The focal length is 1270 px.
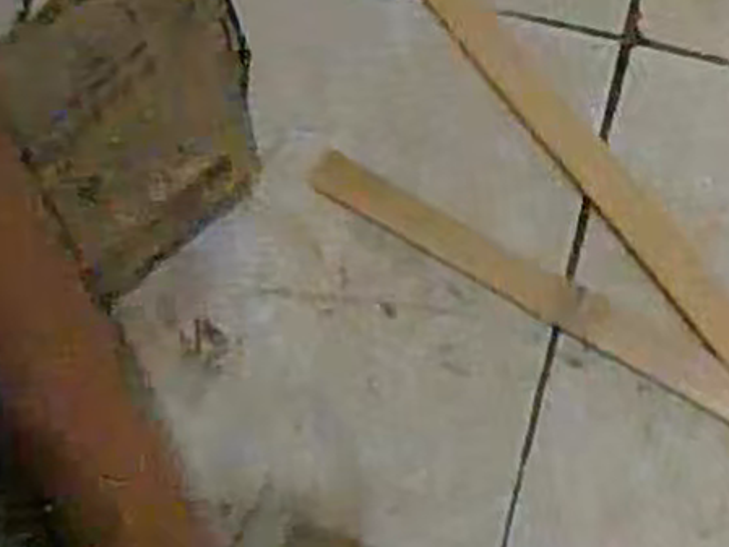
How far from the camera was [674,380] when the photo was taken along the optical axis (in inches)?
22.27

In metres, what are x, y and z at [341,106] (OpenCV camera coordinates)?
(-0.011, -0.081, 0.616)

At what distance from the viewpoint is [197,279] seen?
594 mm

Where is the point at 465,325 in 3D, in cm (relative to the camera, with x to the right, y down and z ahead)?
(4.7, 2.4, 58.4)

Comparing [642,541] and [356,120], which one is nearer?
[642,541]

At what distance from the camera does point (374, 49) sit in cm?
62.9

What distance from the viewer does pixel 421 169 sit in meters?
0.61

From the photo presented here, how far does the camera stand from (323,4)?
640mm

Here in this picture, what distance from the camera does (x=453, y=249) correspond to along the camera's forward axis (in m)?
0.59

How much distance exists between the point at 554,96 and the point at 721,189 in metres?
0.09

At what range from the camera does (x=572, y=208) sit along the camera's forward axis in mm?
596

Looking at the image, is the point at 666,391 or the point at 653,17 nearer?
the point at 666,391

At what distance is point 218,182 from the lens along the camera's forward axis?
1.859 ft

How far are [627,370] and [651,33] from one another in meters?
0.17

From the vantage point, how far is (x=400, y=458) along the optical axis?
1.862 ft

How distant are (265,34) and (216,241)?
0.11 metres

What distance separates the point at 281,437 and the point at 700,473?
18.8 centimetres

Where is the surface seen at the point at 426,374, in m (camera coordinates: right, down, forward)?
(0.029, 0.046, 0.579)

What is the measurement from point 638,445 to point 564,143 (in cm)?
14.9
